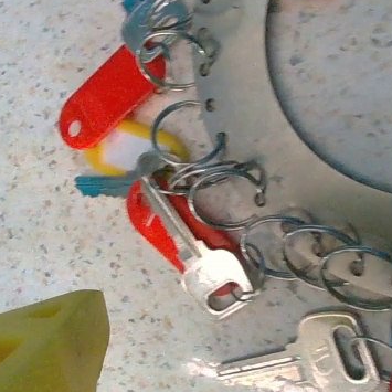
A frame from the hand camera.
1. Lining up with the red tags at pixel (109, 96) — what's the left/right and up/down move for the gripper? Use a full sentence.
The sideways and vertical offset from the gripper's axis to the red tags at pixel (109, 96) is 5.1 cm left and 2.2 cm up.
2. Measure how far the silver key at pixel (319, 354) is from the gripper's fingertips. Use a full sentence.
From the fingertips, the distance to the silver key at pixel (319, 354) comes to 4.7 cm.
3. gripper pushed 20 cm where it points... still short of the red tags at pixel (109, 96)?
Nope.
